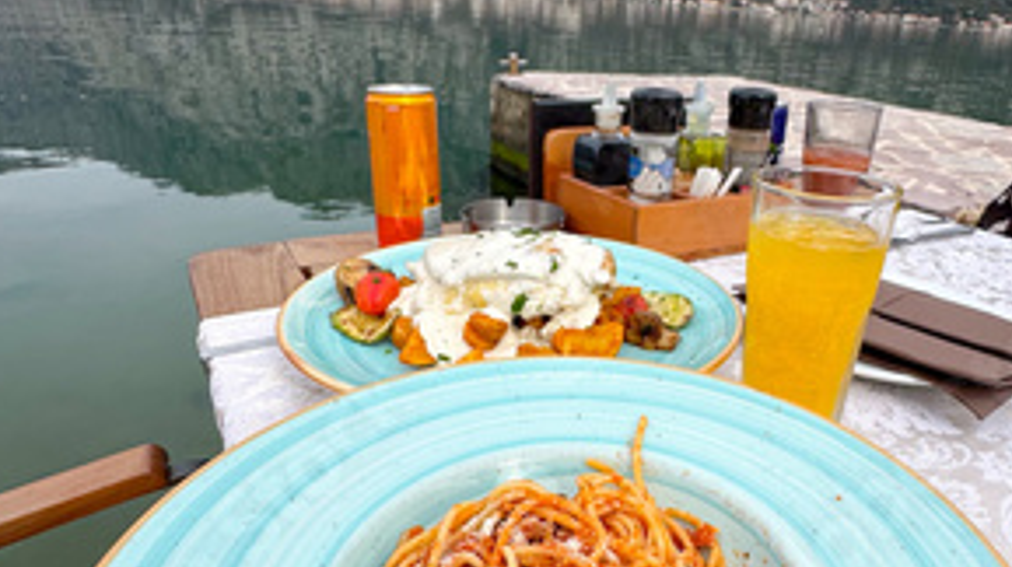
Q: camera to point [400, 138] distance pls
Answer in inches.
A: 28.0 inches
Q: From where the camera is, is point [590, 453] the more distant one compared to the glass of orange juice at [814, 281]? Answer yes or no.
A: no
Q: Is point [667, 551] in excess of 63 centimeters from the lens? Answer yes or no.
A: no
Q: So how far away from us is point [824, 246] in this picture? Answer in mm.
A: 484 millimeters
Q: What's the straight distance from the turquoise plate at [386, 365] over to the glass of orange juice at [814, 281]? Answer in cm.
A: 24.3 centimeters
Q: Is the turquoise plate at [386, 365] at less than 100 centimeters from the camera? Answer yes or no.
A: yes
